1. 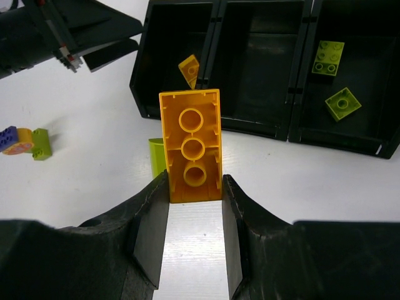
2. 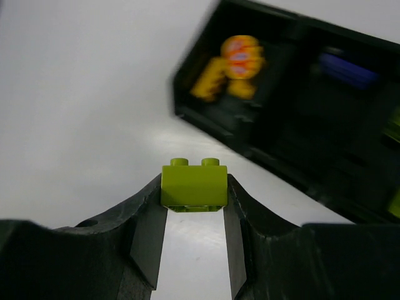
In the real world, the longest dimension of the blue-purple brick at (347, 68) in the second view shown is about 0.066 metres.
